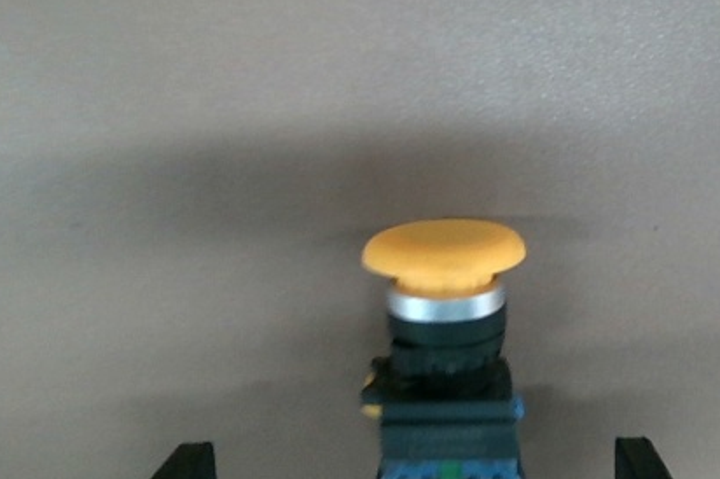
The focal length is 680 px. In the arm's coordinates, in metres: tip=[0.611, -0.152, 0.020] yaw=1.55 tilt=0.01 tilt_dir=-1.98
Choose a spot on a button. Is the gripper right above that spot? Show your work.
Button: at (443, 360)
Spot straight below the gripper: (415, 451)
Offset right in the picture ≈ 0.008 m
Offset up in the picture ≈ 0.021 m
Picture right, in the arm's axes = (cos(yaw), sin(yaw)) = (cos(1.55), sin(1.55)) = (0.021, 1.000)
Picture up, in the arm's axes = (-sin(yaw), cos(yaw)) = (-1.000, 0.021)
Move = offset right · picture right + offset up · picture up = 0.008 · (0.021, 1.000) + 0.021 · (-1.000, 0.021) = (-0.021, 0.008) m
Target = tip + move = (0.611, -0.152) + (-0.021, 0.008) = (0.590, -0.144) m
Distance to move = √((-0.021)² + 0.008²) = 0.022 m
Lined up (within 0.02 m)? 0.022 ≥ 0.02, so no
